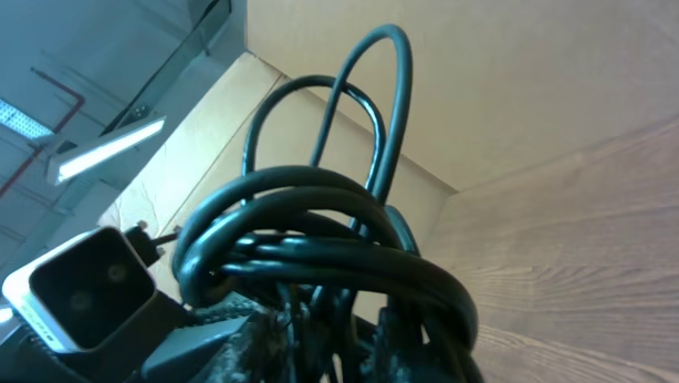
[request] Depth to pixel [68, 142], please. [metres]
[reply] 3.128 metres
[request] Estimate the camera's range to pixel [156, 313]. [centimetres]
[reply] 16.9 centimetres
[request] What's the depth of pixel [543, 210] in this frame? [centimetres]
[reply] 69.0 centimetres
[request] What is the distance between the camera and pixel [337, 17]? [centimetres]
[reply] 71.6 centimetres
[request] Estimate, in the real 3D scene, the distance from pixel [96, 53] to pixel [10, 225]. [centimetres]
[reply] 163.5 centimetres
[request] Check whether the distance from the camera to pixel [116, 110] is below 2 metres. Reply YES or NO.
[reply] NO
